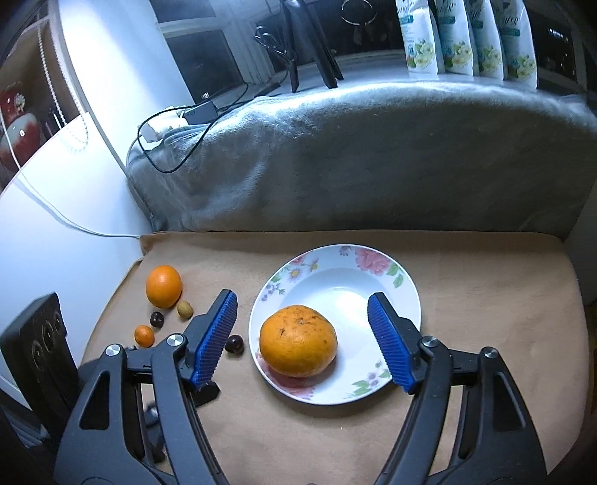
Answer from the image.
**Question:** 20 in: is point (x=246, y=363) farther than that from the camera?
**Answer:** No.

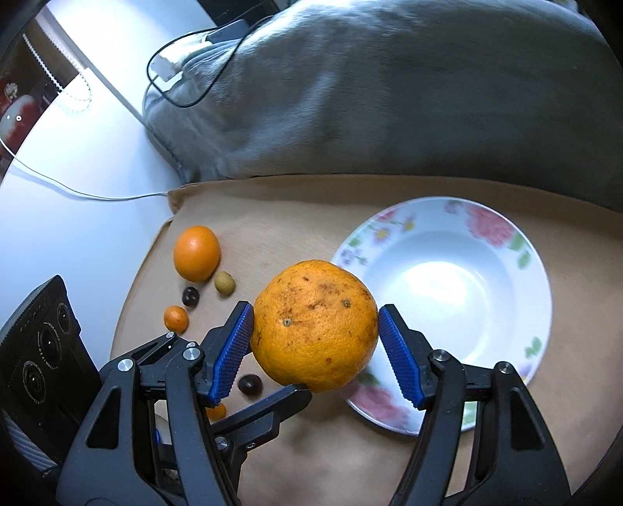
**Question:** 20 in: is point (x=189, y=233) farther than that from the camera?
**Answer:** No.

